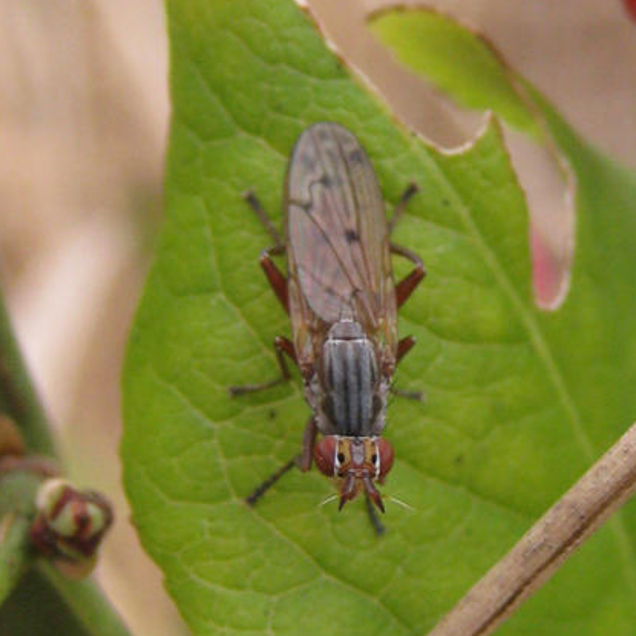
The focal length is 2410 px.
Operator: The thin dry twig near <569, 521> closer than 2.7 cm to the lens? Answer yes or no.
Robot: No.
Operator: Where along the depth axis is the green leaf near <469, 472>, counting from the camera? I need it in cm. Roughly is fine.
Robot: About 6 cm.
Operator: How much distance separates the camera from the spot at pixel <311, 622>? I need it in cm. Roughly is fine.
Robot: About 6 cm.
